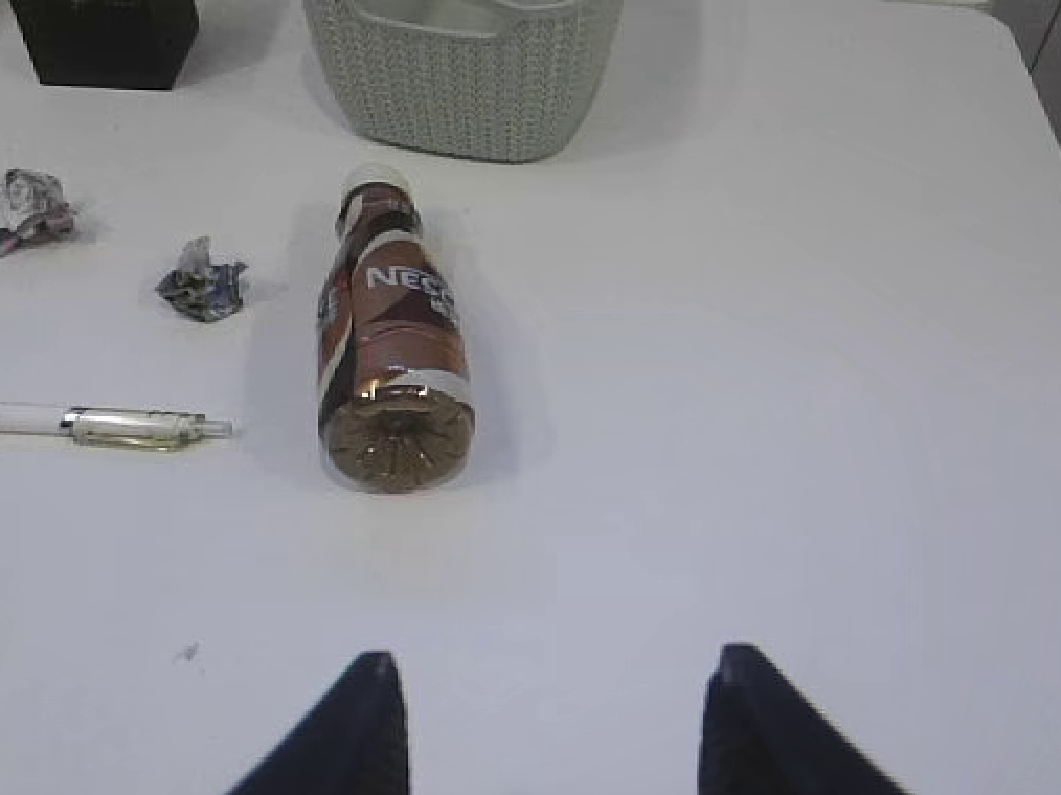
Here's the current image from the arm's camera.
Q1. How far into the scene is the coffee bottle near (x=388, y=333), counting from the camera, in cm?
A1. 37.7 cm, roughly.

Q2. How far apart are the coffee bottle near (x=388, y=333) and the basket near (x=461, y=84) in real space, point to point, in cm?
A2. Best guess: 18.1 cm.

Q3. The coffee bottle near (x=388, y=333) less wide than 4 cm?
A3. no

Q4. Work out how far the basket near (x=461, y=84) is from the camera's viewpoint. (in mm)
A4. Around 496 mm.

